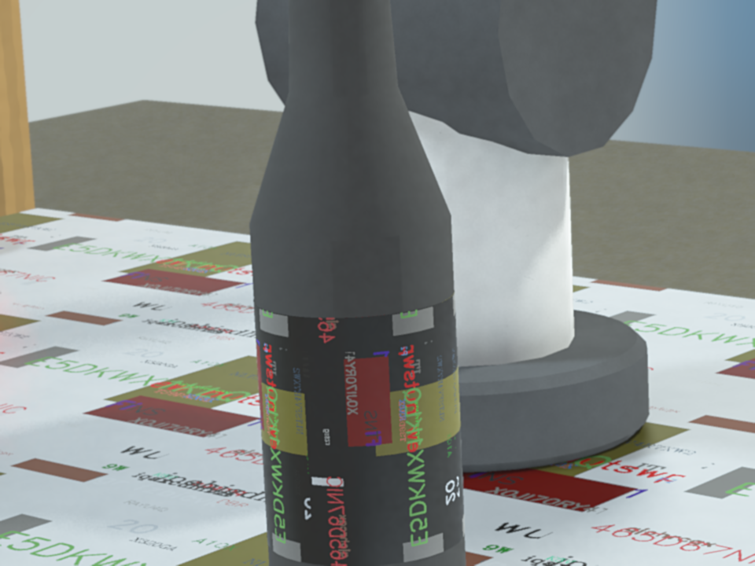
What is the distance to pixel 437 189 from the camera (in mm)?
798

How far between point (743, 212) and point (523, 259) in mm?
4642

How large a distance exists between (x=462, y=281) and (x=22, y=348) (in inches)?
11.86

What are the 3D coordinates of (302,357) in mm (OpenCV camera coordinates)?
(-22, 22, 788)

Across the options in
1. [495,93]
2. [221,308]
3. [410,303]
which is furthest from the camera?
[221,308]

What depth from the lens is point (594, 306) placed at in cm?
129.6

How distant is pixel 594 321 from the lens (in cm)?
111.1

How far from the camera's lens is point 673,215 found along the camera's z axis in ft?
18.512

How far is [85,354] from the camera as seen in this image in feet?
4.098

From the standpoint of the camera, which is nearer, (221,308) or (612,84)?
(612,84)

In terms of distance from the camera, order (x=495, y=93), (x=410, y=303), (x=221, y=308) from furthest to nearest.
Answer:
(x=221, y=308), (x=495, y=93), (x=410, y=303)

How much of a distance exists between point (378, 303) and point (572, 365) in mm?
271

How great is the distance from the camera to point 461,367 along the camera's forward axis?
3.434 feet

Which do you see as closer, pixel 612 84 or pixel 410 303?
pixel 410 303

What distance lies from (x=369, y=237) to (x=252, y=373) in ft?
1.402

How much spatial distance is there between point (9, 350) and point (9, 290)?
5.37 inches

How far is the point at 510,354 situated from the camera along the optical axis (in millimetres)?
1050

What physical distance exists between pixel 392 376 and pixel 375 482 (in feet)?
0.104

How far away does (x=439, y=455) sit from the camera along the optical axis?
80.1cm

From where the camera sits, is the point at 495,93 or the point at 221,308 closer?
the point at 495,93

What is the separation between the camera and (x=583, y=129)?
103.3 centimetres

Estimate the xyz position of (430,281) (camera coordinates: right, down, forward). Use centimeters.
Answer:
(1.5, -0.1, 78.9)

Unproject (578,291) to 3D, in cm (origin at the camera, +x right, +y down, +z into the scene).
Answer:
(9.8, 0.4, 133.0)
